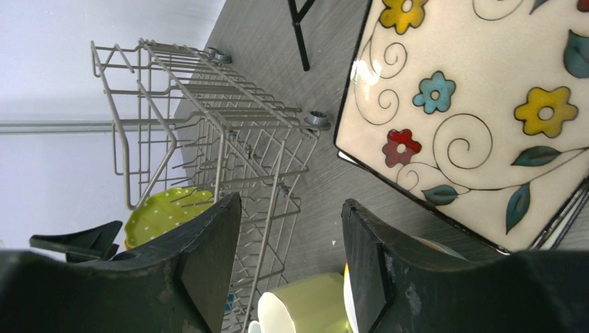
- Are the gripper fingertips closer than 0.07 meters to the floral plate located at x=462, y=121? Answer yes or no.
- no
